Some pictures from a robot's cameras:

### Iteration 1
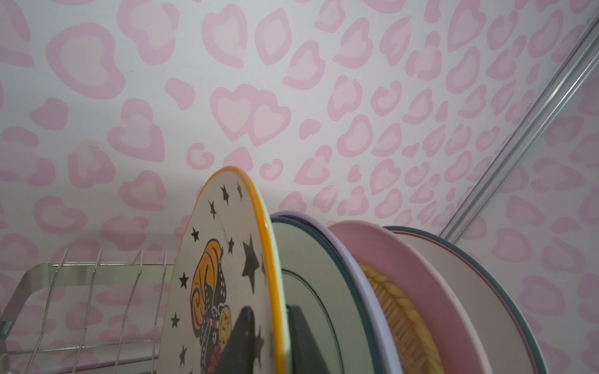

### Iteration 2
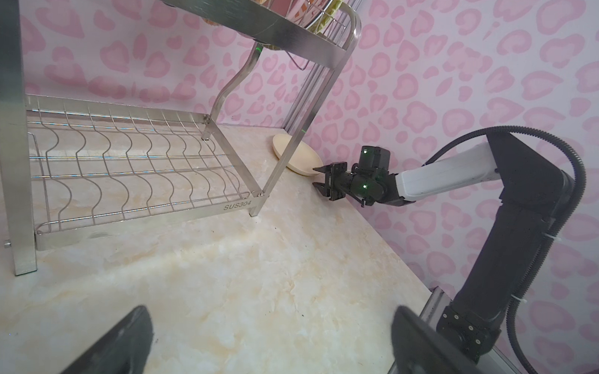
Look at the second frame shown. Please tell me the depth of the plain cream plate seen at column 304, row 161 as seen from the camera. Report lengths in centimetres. The plain cream plate seen at column 304, row 161 has a depth from the camera of 88.8 centimeters.
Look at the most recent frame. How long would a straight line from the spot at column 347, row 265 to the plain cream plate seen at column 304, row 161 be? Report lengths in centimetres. The distance separating the spot at column 347, row 265 and the plain cream plate seen at column 304, row 161 is roughly 37.9 centimeters.
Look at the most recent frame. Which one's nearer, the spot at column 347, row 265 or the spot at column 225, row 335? When the spot at column 347, row 265 and the spot at column 225, row 335 are compared by distance to the camera, the closer is the spot at column 225, row 335.
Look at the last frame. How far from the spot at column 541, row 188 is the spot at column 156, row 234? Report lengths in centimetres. The Euclidean distance from the spot at column 156, row 234 to the spot at column 541, row 188 measures 58.5 centimeters.
